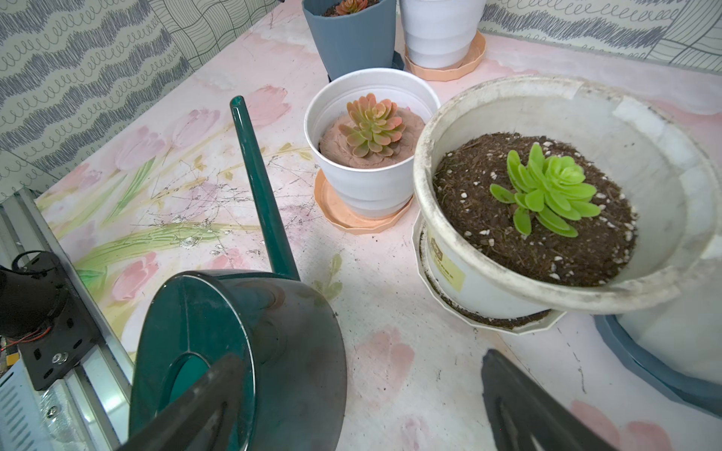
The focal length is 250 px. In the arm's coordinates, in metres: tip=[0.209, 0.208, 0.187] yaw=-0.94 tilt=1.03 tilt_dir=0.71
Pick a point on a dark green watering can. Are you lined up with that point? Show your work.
Dark green watering can: pixel (254, 317)
Where the gripper would land if lowered vertically: (383, 380)
Gap right in the image: about -0.064 m
Gap up in the image: about 0.024 m
Image right, in the arm's axes = (cos(yaw), sin(yaw)) = (cos(-0.94), sin(-0.94)) = (0.590, -0.808)
Image up, in the arm's axes = (-sin(yaw), cos(yaw)) = (0.808, 0.590)
Move = gap right * image right + gap up * image up = -0.064 * (0.590, -0.808) + 0.024 * (0.808, 0.590) = (-0.018, 0.066) m
New position = tip + move = (0.209, 0.208) + (-0.018, 0.066) = (0.191, 0.274) m
Length of the move = sqrt((-0.018)^2 + 0.066^2) = 0.068 m
Lined up (within 0.02 m)? 0.068 >= 0.02, so no
